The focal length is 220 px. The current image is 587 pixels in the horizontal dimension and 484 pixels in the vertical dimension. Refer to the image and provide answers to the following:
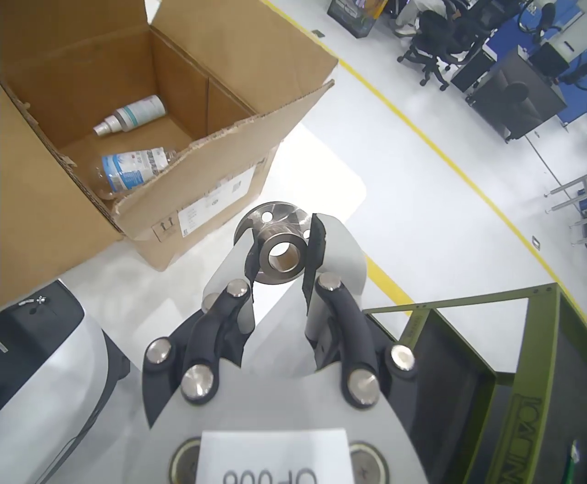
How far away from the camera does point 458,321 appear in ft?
4.238

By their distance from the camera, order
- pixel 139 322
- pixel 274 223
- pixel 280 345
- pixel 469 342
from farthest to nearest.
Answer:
pixel 469 342
pixel 280 345
pixel 139 322
pixel 274 223

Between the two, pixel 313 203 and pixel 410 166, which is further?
pixel 410 166

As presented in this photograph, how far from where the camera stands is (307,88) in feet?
0.957

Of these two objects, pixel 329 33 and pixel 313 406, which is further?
pixel 329 33

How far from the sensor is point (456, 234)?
1.556 meters

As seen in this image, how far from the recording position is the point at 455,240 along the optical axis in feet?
5.028

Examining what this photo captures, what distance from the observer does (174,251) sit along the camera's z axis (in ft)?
1.089

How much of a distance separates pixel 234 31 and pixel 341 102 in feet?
5.582

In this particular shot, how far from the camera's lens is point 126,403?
2.403 feet

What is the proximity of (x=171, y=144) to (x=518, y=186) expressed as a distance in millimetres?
3306

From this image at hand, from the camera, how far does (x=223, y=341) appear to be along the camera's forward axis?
0.240ft

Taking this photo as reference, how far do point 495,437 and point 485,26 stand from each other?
10.652ft

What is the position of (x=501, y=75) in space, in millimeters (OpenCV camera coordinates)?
(2455, -1797, 2136)

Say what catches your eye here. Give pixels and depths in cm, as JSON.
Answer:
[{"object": "metal flange", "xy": [270, 213], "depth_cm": 13.8}, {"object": "green bin", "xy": [457, 303], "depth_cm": 59.3}]

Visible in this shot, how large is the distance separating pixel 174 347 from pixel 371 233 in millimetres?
1370

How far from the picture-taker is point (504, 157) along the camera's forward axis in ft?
7.585

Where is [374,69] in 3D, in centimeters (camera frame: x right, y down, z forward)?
(92.0, -166.3, 207.9)
